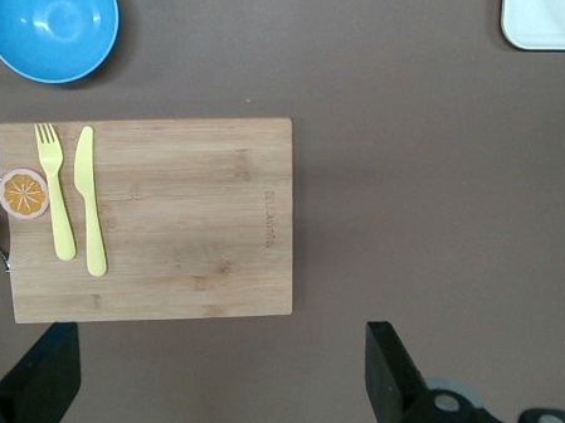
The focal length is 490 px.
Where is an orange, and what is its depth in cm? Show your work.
Location: (22, 188)
Edge pixels: (23, 169), (23, 218)
Size in pixels = 218 - 169 = 49 px
Actual size: about 5.6 cm
Distance = focal length * actual size / size in pixels = 490 * 5.6 / 49 = 56.0 cm
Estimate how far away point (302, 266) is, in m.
0.59
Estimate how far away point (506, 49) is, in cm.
56.5
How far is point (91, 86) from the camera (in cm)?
54.9
